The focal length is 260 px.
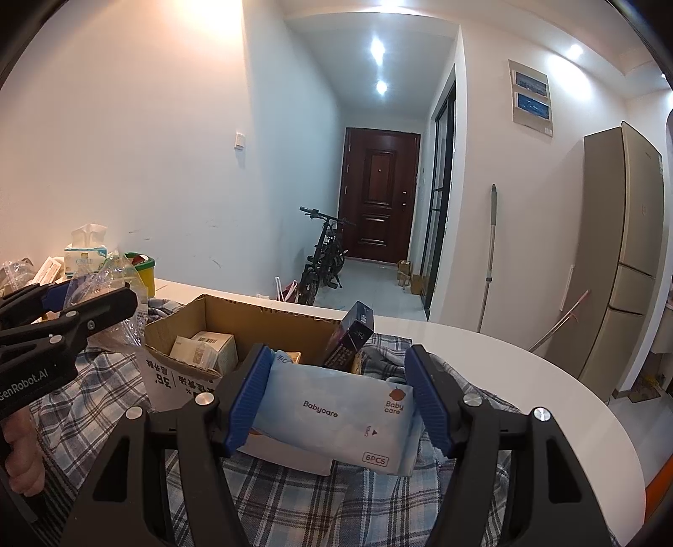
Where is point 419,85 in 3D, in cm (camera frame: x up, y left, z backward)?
(223.0, -96.6, -221.4)

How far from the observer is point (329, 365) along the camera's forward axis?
236 mm

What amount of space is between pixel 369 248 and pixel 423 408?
4.18 m

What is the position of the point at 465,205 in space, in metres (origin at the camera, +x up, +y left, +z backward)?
(0.434, -0.743, -1.302)

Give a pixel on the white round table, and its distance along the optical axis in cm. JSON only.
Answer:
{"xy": [526, 379], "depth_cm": 32.5}

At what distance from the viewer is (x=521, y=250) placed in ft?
4.20

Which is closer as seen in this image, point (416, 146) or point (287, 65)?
point (287, 65)

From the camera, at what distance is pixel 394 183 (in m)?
3.83

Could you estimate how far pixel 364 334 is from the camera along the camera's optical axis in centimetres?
22.3

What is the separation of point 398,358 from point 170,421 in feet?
1.03

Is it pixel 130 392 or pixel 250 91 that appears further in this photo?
pixel 250 91

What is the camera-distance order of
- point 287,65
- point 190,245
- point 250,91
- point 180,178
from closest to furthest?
point 180,178, point 190,245, point 250,91, point 287,65

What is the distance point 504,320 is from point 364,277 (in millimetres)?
2156

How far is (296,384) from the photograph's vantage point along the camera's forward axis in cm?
10.3

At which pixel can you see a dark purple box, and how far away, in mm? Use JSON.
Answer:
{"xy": [353, 337], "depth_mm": 225}

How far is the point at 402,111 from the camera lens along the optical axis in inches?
125.89

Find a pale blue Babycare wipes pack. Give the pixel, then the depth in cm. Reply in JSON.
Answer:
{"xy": [337, 417], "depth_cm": 9.4}

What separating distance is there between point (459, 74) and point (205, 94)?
157.2 centimetres

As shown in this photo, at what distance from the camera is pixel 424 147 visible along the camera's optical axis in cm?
330.2

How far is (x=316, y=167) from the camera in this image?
2670mm

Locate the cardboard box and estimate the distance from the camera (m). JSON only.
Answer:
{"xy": [177, 333], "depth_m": 0.259}
